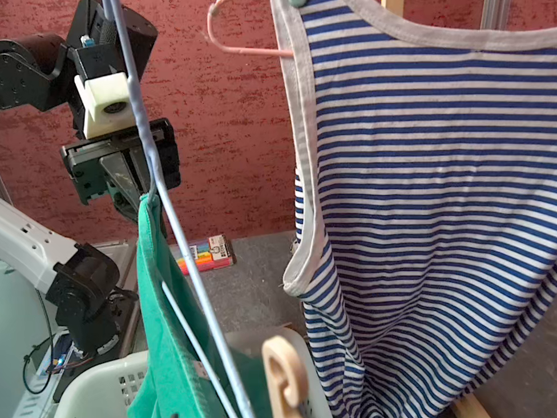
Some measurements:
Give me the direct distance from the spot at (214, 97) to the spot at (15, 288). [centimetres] The direct distance between the spot at (214, 97) and the spot at (15, 288) works out to 52.4 centimetres.
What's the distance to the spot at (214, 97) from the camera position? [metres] The camera sees the spot at (214, 97) at a depth of 0.767 metres.
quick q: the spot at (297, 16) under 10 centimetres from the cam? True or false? False.
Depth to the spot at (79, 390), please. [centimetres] Along the camera's viewing axis, the spot at (79, 390) is 40.0 centimetres out.
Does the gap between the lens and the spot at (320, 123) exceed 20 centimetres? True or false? True.
